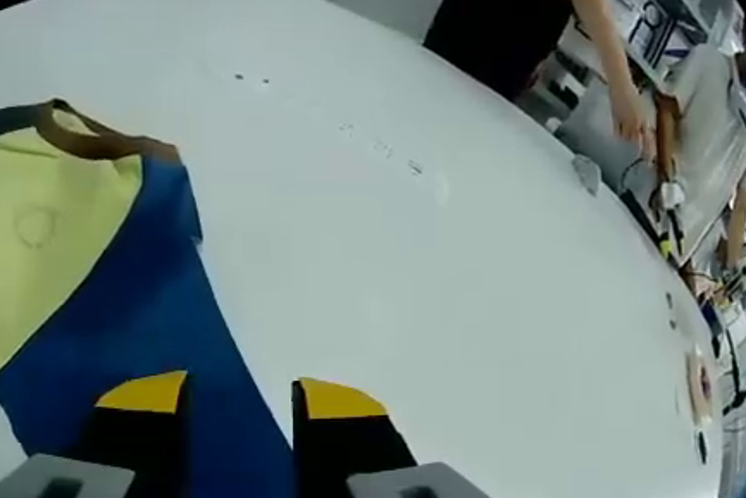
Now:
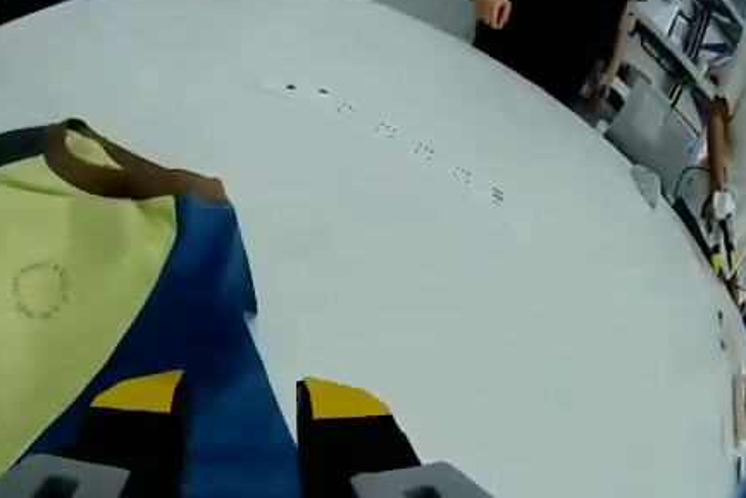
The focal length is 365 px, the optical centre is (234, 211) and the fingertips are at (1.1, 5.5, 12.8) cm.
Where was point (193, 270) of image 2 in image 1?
[153, 210]
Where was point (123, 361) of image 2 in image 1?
[98, 277]
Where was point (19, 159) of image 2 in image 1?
[14, 130]
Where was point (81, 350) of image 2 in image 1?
[68, 268]
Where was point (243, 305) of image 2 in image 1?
[192, 235]
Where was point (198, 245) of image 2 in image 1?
[158, 193]
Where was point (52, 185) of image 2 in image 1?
[42, 149]
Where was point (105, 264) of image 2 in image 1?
[87, 204]
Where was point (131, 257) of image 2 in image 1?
[107, 198]
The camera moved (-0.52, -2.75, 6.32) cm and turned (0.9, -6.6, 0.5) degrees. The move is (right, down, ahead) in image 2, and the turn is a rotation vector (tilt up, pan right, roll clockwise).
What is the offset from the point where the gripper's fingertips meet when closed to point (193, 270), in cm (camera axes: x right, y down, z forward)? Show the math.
Match in image 1: (153, 210)
Lens distortion: small
With the camera's turn undone = (153, 210) rotated by (-0.9, 6.6, -0.5) degrees = (196, 216)
Shift in y = 216 - 270 = -54 px
Pixels from centre = 216 - 211 = 5 px
Depth = (focal length × move down - pixels from centre × move ahead) / shift = (365 × (-2.75) - 5 × 6.32) / (-54) = (-1003.75 - 31.6) / (-54) = -1035.35 / (-54) = 19.2 cm
Right of the camera = (x - centre x) × depth / focal length = (193 - 234) × 19.2 / 365 = -2.2 cm
Down from the camera = (y - centre y) × depth / focal length = (270 - 211) × 19.2 / 365 = 3.1 cm
From the fingertips = (right, down, depth) - fingertips = (-2.2, 3.1, 19.2) - (1.1, 5.5, 12.8) = (-3.3, -2.4, 6.4) cm
If I closed now, would that point be between the fingertips? no
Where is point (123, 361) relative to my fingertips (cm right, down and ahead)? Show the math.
Match in image 1: (98, 277)
Lens distortion: too large to triangulate
Estimated depth ≈ 15.2 cm
Right of the camera ≈ -5.1 cm
Down from the camera ≈ 6.8 cm
From the fingertips = (right, down, depth) - fingertips = (-5.1, 6.8, 15.2) - (1.1, 5.5, 12.8) = (-6.2, 1.3, 2.4) cm
If I closed now, would that point be between the fingertips? no
